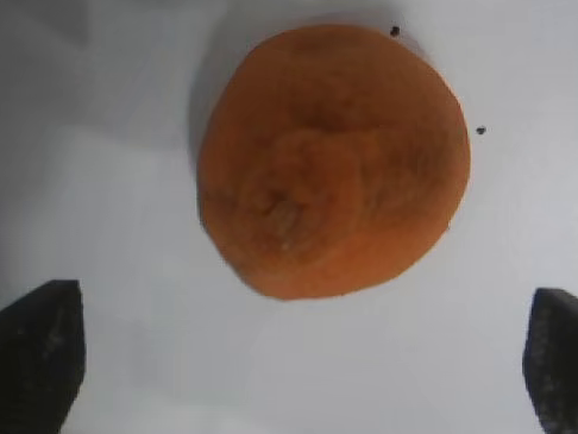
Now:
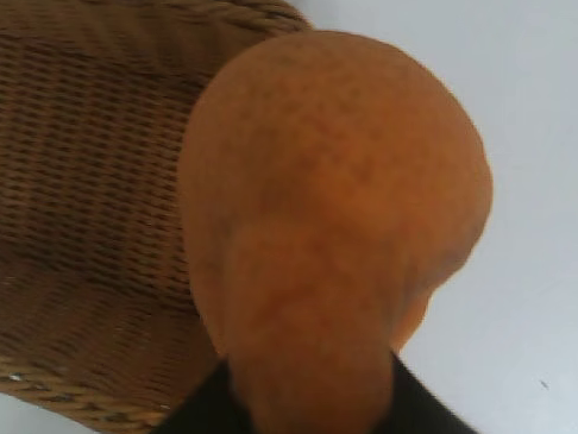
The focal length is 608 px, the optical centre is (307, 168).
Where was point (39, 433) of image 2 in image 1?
out of view
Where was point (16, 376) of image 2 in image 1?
out of view
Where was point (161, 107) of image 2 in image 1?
out of view
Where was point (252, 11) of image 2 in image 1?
out of view
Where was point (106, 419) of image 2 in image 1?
out of view
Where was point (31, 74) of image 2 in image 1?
out of view
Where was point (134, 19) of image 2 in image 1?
out of view
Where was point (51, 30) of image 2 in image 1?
out of view
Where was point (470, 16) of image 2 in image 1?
out of view
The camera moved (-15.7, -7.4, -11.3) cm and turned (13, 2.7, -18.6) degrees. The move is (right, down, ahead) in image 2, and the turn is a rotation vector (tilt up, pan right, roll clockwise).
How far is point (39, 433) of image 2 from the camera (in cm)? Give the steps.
Same point in image 1: out of view, so can't triangulate
Depth ≈ 32.5 cm
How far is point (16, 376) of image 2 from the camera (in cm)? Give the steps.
Same point in image 1: out of view, so can't triangulate
Depth ≈ 26.3 cm
